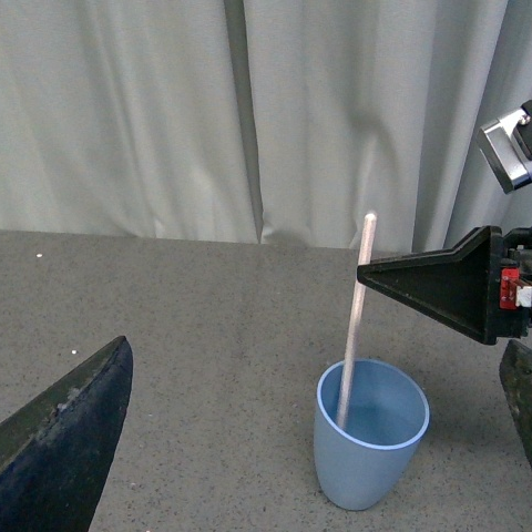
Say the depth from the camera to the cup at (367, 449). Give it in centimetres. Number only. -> 28.4
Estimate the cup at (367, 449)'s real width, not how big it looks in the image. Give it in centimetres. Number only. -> 7.5
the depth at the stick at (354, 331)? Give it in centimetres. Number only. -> 30.9
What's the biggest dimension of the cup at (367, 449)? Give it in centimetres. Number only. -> 11.6
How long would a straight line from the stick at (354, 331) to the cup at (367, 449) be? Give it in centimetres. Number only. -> 7.7
